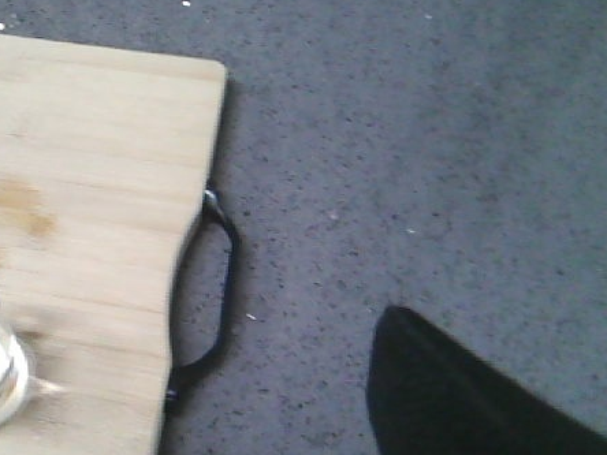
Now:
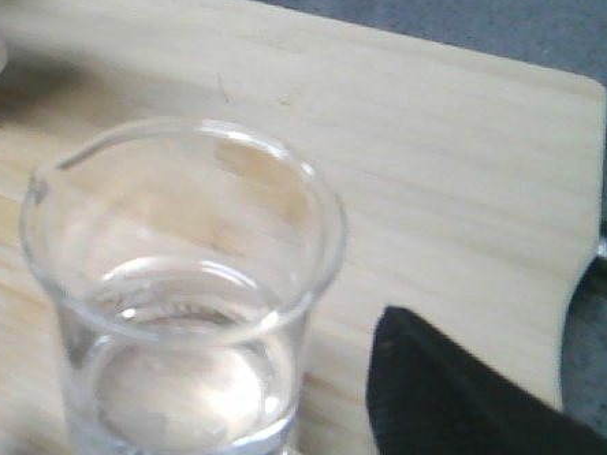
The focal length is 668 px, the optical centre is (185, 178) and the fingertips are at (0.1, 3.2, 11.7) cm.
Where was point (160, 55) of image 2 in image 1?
out of view
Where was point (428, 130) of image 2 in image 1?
[111, 136]
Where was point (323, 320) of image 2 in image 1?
[47, 298]
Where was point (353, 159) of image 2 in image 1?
[64, 174]
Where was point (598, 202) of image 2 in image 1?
[206, 170]
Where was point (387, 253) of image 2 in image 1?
[84, 242]
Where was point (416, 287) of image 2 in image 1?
[100, 261]
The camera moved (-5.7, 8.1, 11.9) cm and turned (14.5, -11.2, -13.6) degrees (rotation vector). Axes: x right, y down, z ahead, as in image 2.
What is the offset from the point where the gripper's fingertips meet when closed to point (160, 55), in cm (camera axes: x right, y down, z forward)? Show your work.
Match in image 1: out of view, so can't triangulate
Estimated depth ≈ 26.2 cm
Right of the camera = (x - centre x) · depth / focal length = (160 - 185) · 26.2 / 668 = -1.0 cm
Down from the camera = (y - centre y) · depth / focal length = (55 - 178) · 26.2 / 668 = -4.8 cm
Offset = (right, down, depth) - fingertips = (-1.0, -4.8, 26.2) - (0.1, 3.2, 11.7) = (-1.1, -8.0, 14.5) cm
Between the fingers? no
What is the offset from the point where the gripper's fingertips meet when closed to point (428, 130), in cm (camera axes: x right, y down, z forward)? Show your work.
Match in image 1: (111, 136)
Lens distortion: small
Corrected for the turn = (111, 136) rotated by (-14.5, 11.2, 13.6) degrees = (233, 305)
Shift in x = 233 - 428 = -195 px
Pixels from centre = 233 - 185 = 48 px
Depth = (focal length · move right - pixels from centre · move ahead) / shift = (668 · (-5.7) - 48 · 11.9) / (-195) = (-3807.6 - 571.2) / (-195) = -4378.8 / (-195) = 22.5 cm
Right of the camera = (x - centre x) · depth / focal length = (428 - 185) · 22.5 / 668 = 8.2 cm
Down from the camera = (y - centre y) · depth / focal length = (130 - 178) · 22.5 / 668 = -1.6 cm
Offset = (right, down, depth) - fingertips = (8.2, -1.6, 22.5) - (0.1, 3.2, 11.7) = (8.1, -4.8, 10.8) cm
Between the fingers? no
